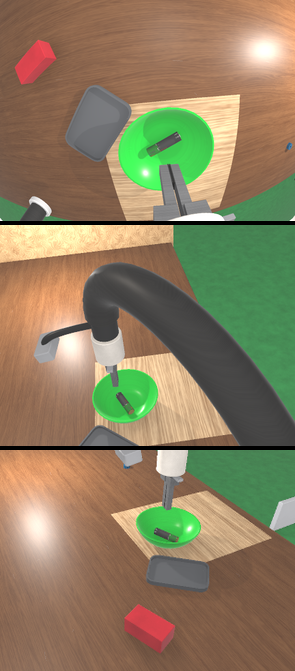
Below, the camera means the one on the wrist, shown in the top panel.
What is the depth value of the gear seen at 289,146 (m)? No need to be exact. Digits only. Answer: 0.28
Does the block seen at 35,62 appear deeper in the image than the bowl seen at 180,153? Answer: No.
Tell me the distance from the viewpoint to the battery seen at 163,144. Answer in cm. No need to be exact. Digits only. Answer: 25
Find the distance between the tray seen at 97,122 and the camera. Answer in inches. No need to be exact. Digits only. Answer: 10
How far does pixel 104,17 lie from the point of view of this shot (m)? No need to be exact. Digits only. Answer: 0.21
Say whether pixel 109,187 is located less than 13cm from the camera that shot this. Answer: No.
